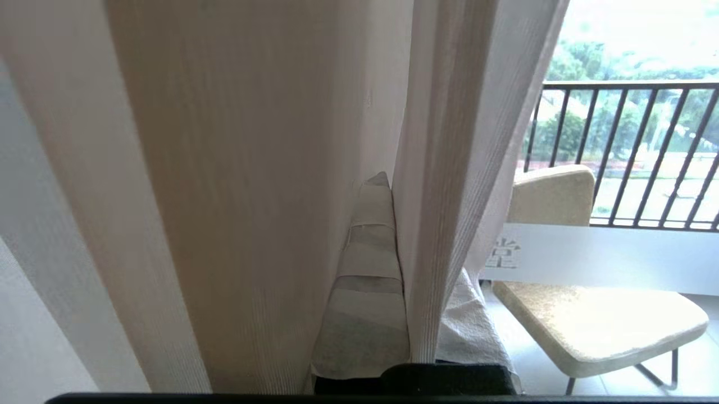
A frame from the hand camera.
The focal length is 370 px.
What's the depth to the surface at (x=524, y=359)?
1.56 m
